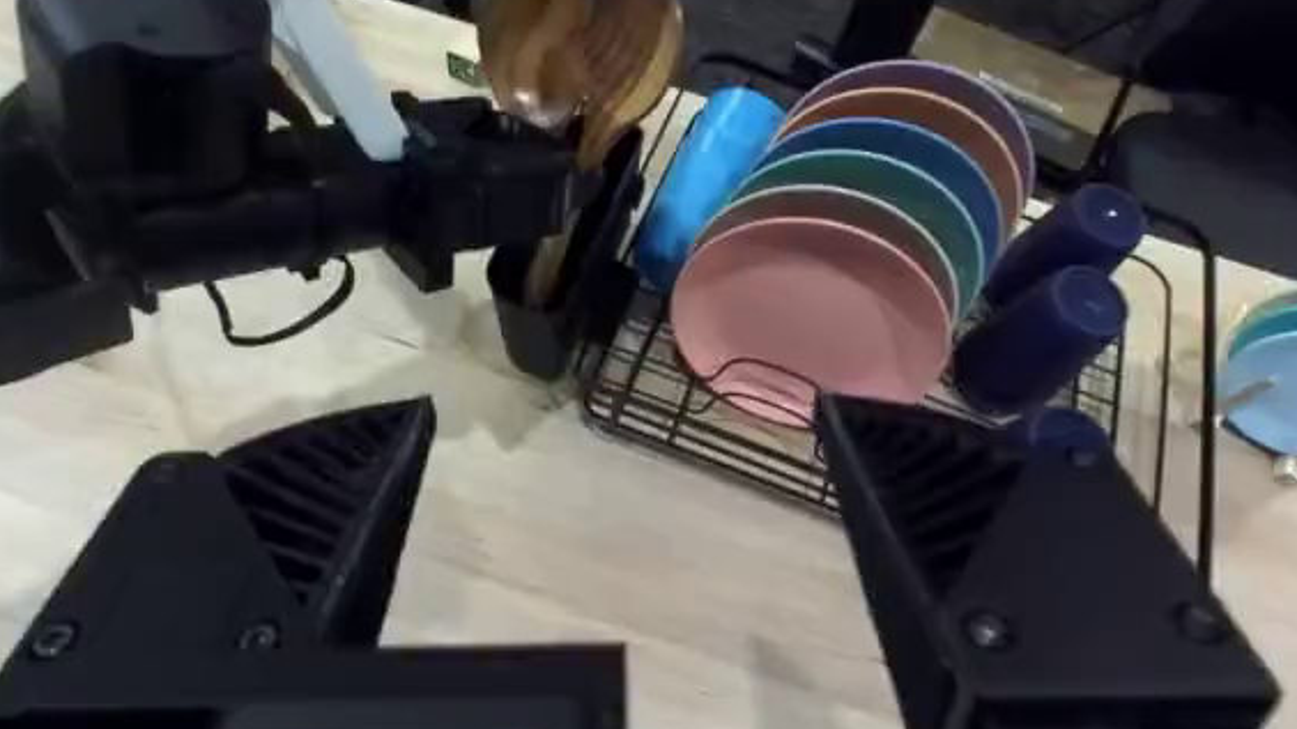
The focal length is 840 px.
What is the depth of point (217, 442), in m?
0.55
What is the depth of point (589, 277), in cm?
52.7
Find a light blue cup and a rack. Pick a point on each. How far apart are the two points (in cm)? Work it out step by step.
Light blue cup: at (737, 123), depth ~ 61.0 cm
Rack: at (651, 405), depth ~ 59.8 cm
Gap across the image ~ 21.4 cm
Depth gap = 61.0 - 59.8 = 1.2 cm
Distance = sqrt(gap across the image**2 + depth gap**2) = sqrt(21.4**2 + 1.2**2) = 21.4 cm
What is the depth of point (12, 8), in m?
0.71
